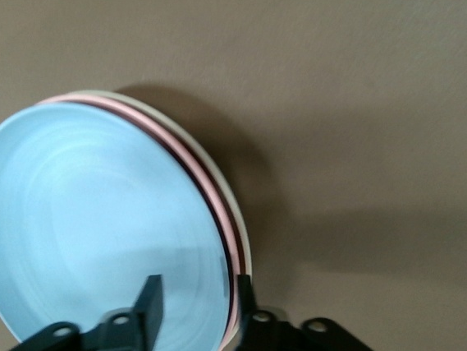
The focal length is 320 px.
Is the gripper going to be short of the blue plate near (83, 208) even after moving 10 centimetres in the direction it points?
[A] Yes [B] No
B
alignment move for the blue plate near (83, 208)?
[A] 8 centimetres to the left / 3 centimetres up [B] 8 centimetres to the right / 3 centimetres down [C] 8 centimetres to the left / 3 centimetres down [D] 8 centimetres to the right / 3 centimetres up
A
